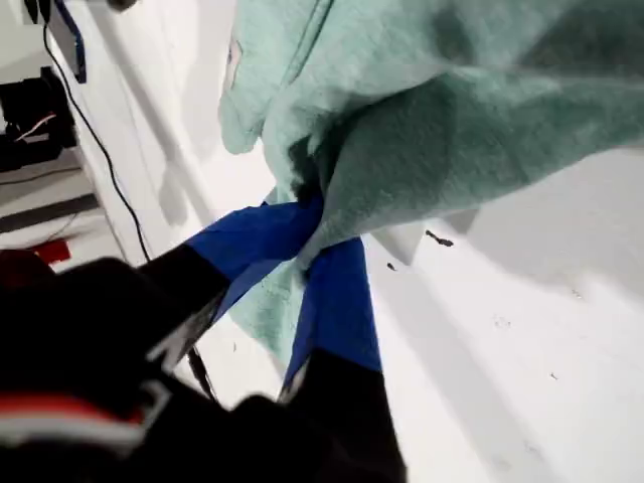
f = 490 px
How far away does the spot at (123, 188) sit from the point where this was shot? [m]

approximately 0.573 metres

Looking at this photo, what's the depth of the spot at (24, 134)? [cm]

approximately 62.1 centimetres

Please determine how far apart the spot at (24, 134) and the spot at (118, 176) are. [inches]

approximately 6.2 inches

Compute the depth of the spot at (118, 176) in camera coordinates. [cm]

approximately 57.0 centimetres

